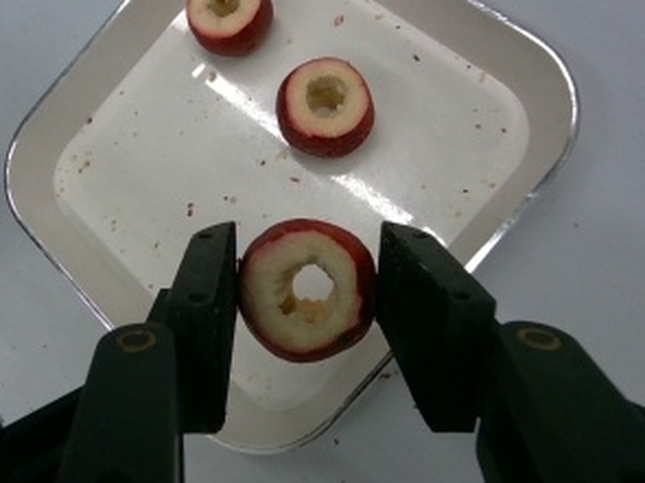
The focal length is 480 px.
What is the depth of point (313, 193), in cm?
15.9
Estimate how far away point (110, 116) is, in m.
0.19
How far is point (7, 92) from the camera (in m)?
0.20
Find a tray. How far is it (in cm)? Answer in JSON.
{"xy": [151, 158], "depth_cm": 17.7}
